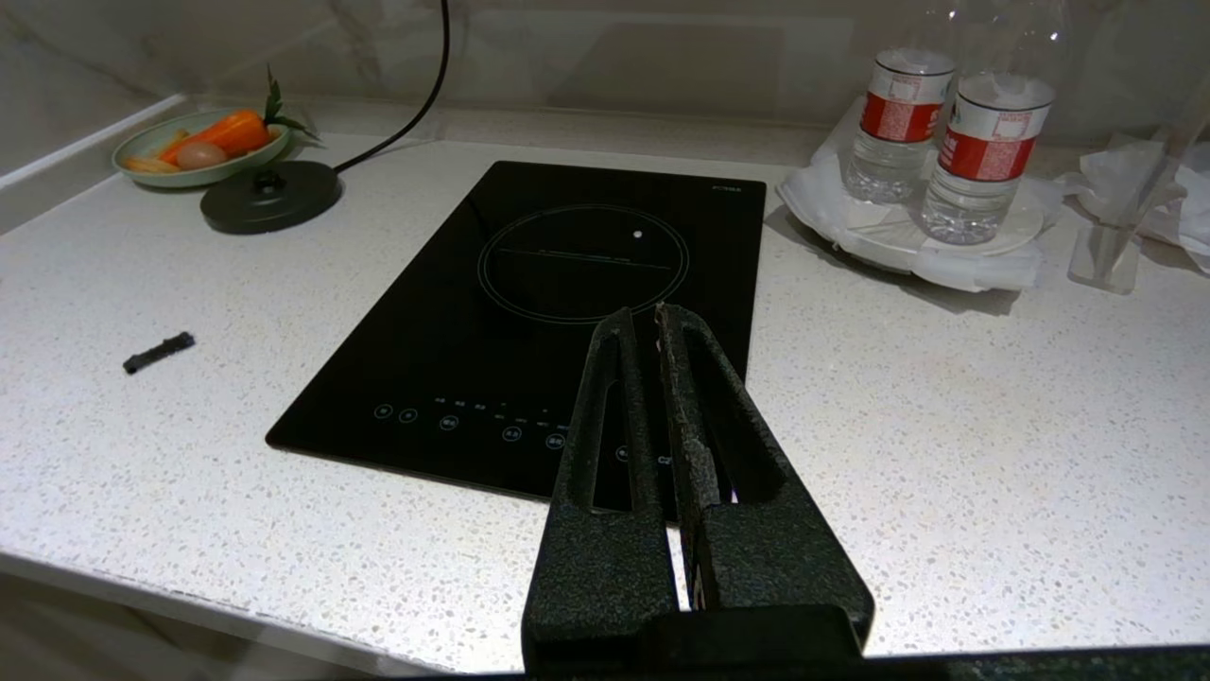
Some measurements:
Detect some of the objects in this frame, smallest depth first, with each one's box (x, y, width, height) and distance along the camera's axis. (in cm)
clear plastic water bottle: [923, 0, 146, 244], 43.5 cm
black induction cooktop: [267, 162, 499, 348], 46.0 cm
clear plastic water bottle: [843, 0, 118, 202], 50.5 cm
white crumpled tissue: [1058, 134, 152, 140], 57.6 cm
small black object: [201, 161, 140, 74], 65.1 cm
brown egg: [177, 142, 51, 28], 68.9 cm
orange carrot: [159, 110, 112, 55], 72.6 cm
green plate: [112, 109, 178, 79], 75.6 cm

